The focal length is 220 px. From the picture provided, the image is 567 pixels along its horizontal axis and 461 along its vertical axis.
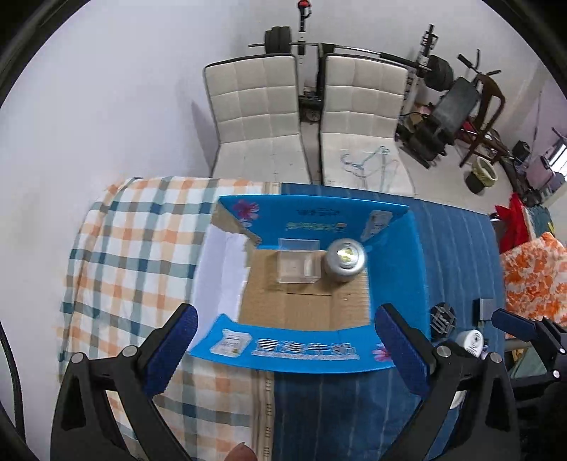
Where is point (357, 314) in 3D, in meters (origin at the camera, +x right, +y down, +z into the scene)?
(0.131, 0.131, 0.362)

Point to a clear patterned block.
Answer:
(442,319)

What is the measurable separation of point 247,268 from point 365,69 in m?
0.928

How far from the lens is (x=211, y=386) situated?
1.057 feet

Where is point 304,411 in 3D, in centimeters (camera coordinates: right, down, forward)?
(3.4, 30.3, 30.1)

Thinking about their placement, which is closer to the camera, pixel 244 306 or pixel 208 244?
pixel 208 244

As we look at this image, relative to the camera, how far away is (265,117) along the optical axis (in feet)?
2.917

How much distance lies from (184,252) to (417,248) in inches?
17.37

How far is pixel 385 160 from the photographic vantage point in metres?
0.890

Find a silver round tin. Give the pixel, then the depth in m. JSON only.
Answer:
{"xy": [344, 261], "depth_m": 0.346}

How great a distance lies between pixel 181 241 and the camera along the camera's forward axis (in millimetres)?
435

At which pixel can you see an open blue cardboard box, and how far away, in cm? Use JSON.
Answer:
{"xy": [393, 270], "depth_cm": 33.8}

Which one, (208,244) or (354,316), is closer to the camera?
(208,244)

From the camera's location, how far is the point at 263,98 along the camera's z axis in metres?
0.806

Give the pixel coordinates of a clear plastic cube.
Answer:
[297,264]

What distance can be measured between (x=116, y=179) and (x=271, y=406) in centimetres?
74.6

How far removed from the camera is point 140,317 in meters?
0.373

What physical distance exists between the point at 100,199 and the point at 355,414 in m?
0.804

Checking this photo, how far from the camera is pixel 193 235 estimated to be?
0.440 metres

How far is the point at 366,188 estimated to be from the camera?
0.828 meters

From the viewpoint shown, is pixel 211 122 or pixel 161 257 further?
pixel 211 122

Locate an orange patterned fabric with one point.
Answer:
[534,277]

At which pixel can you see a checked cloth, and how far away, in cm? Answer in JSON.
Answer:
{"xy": [135, 248], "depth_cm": 43.0}
